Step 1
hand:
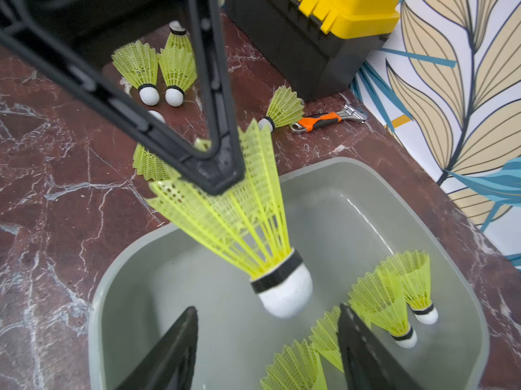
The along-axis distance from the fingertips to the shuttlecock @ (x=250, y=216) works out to 0.7 inches.
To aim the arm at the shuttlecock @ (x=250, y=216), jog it 0.3 inches left and 1.5 inches up.
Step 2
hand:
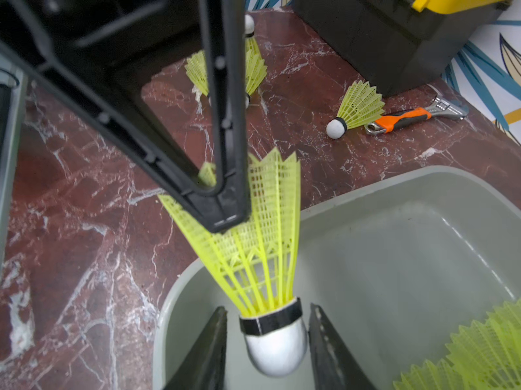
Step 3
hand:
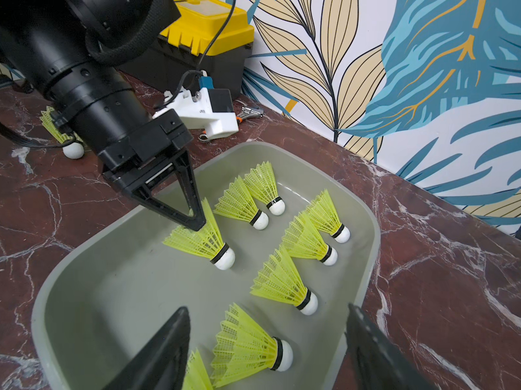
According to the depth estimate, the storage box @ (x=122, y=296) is 9.8 inches from the camera.
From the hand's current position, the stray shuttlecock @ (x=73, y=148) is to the left.
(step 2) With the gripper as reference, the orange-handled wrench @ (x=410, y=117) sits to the right.
